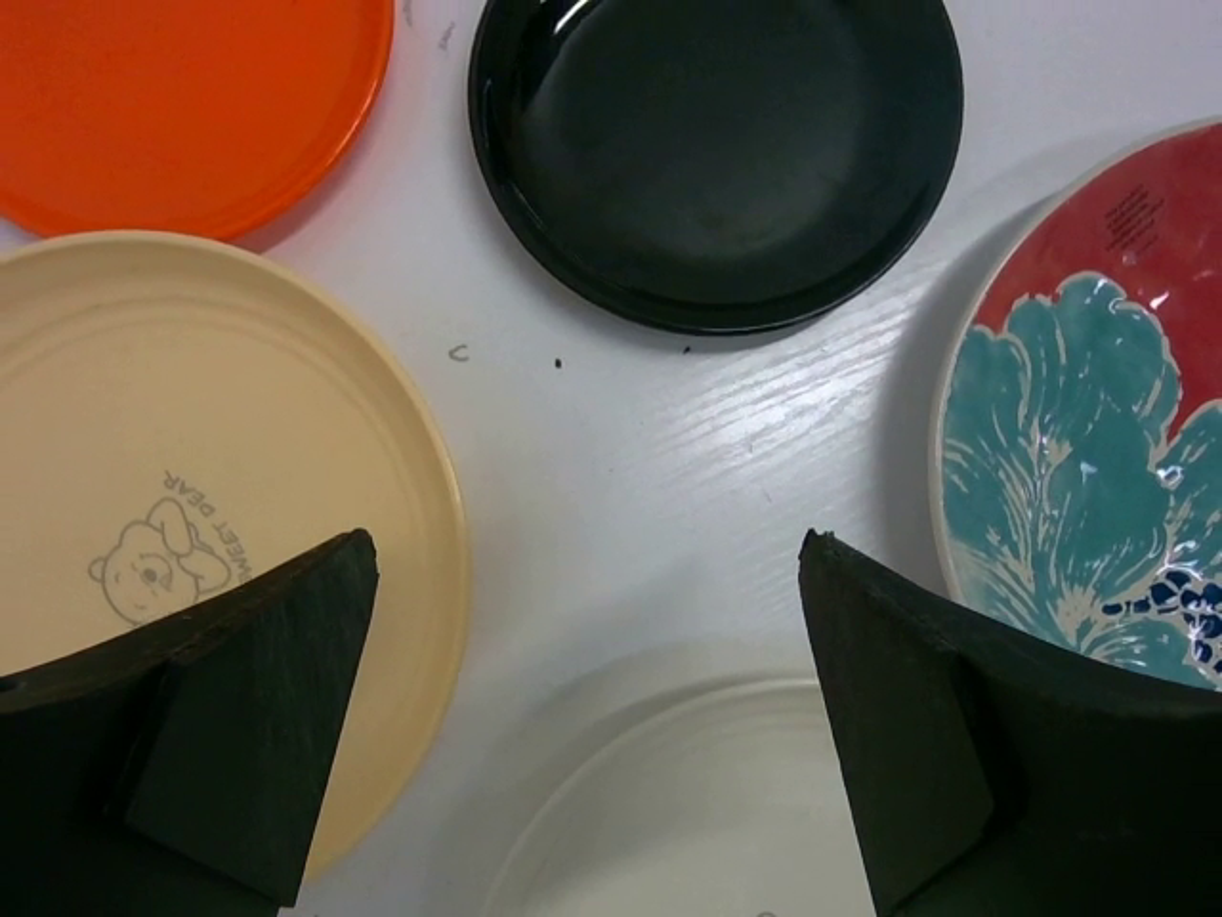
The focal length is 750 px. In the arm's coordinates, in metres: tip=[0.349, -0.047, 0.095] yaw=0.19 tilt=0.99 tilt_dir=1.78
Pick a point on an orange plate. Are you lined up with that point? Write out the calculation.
Orange plate: at (193, 98)
Going straight down, the gripper lands at: (602, 550)
Error right in the image: about -0.132 m
Error up in the image: about 0.147 m
Image right, in the arm's axes = (cos(yaw), sin(yaw)) = (cos(0.19), sin(0.19)) = (0.982, 0.189)
Image up, in the arm's axes = (-sin(yaw), cos(yaw)) = (-0.189, 0.982)
Move = error right * image right + error up * image up = -0.132 * (0.982, 0.189) + 0.147 * (-0.189, 0.982) = (-0.157, 0.119) m
Goal = tip + move = (0.349, -0.047) + (-0.157, 0.119) = (0.192, 0.072) m
Length of the move = sqrt((-0.157)^2 + 0.119^2) = 0.197 m
Lined up (within 0.02 m)? 0.197 >= 0.02, so no
